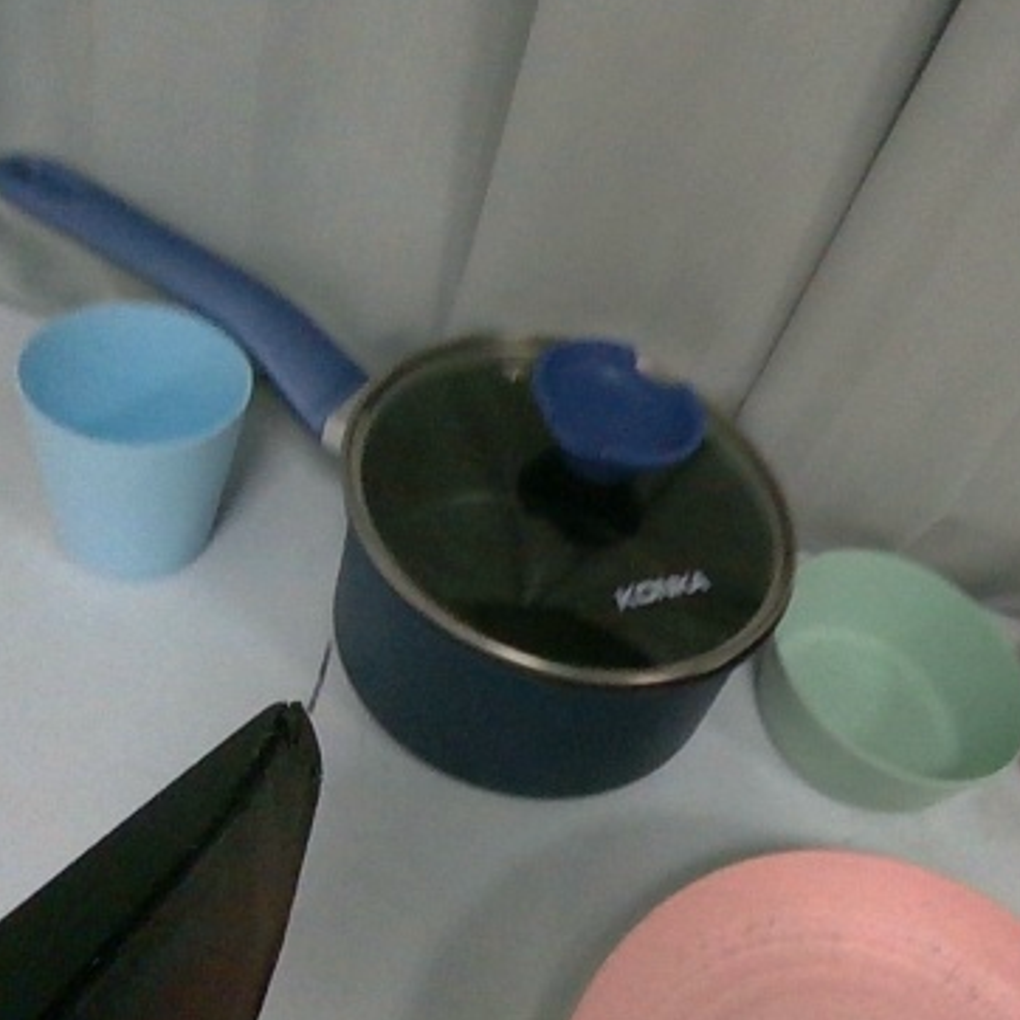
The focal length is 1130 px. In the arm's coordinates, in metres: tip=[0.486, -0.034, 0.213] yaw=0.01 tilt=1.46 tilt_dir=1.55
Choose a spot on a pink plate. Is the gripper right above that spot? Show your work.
Pink plate: pixel (804, 996)
Spot straight below the gripper: below the image
Gap right in the image ≈ 0.142 m
Gap up in the image ≈ 0.133 m
Image right, in the arm's axes = (cos(yaw), sin(yaw)) = (cos(0.01), sin(0.01)) = (1.000, 0.010)
Image up, in the arm's axes = (-sin(yaw), cos(yaw)) = (-0.010, 1.000)
Move = gap right × image right + gap up × image up = 0.142 × (1.000, 0.010) + 0.133 × (-0.010, 1.000) = (0.141, 0.134) m
New position = tip + move = (0.486, -0.034) + (0.141, 0.134) = (0.627, 0.100) m
Length of the move = √(0.141² + 0.134²) = 0.195 m
Lined up (within 0.02 m)? 0.195 ≥ 0.02, so no
